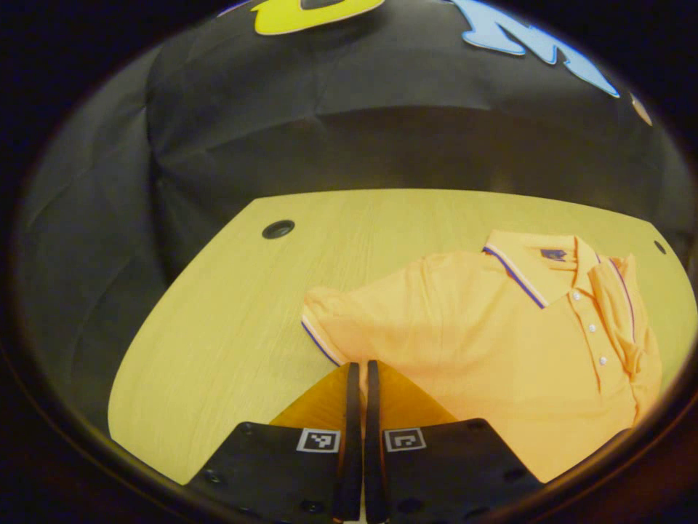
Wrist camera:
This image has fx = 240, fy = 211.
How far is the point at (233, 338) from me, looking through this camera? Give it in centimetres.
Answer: 20.7
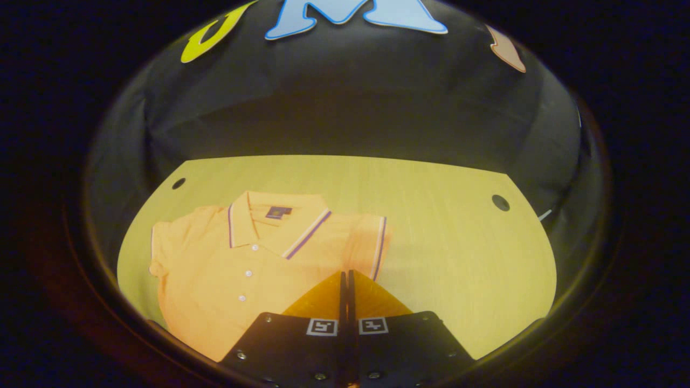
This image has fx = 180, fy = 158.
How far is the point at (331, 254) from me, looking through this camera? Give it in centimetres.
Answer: 20.9
